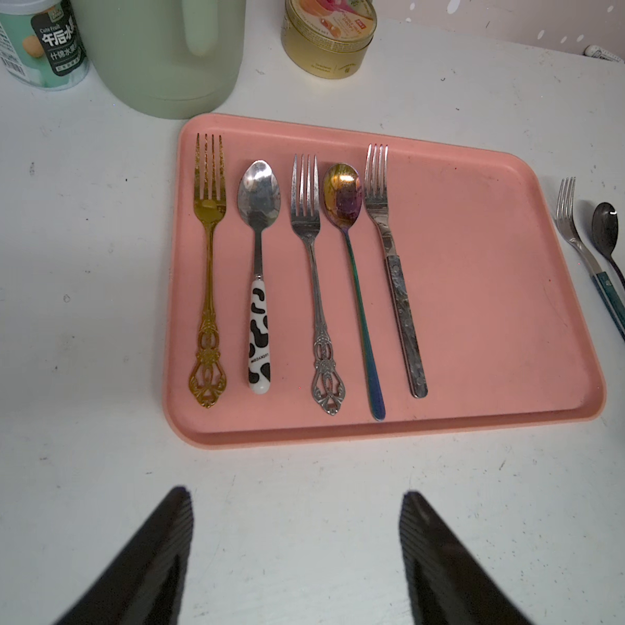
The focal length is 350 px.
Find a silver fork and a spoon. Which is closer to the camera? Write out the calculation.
Silver fork: pixel (327, 385), depth ~ 27.1 cm
Spoon: pixel (258, 200), depth ~ 29.9 cm
Depths: 27.1 < 29.9
Closer to the camera: silver fork
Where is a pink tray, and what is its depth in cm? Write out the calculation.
Location: (511, 367)
Edge pixels: (384, 136), (384, 435)
Span in pixels = 435 - 136 = 299 px
Real span ~ 27.3 cm
Depth = focal length * real span / span in pixels = 350 * 27.3 / 299 = 32.0 cm
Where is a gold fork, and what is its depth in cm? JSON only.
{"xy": [206, 383], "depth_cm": 24.9}
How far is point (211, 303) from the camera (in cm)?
26.9
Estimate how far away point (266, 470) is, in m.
0.24
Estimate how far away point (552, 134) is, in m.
0.45
